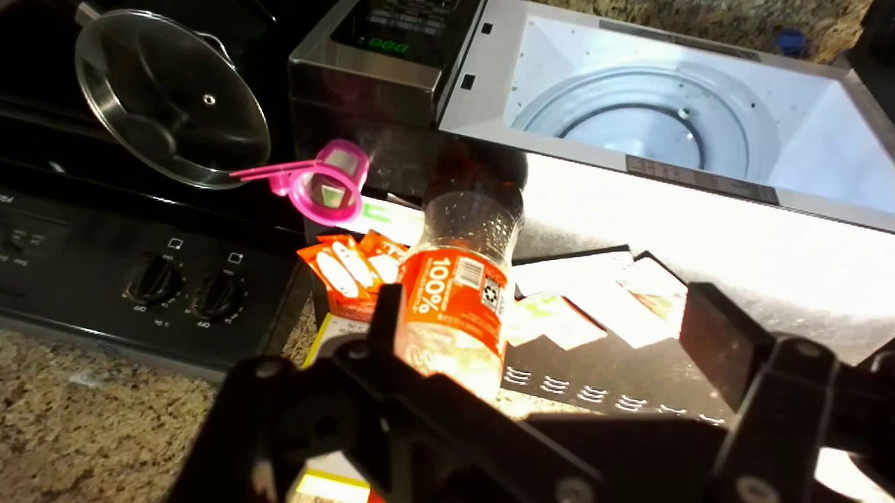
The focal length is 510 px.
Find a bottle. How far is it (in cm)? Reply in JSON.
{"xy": [455, 267], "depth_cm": 27.7}
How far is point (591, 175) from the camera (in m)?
0.339
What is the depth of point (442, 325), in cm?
25.2
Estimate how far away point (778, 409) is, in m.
0.090
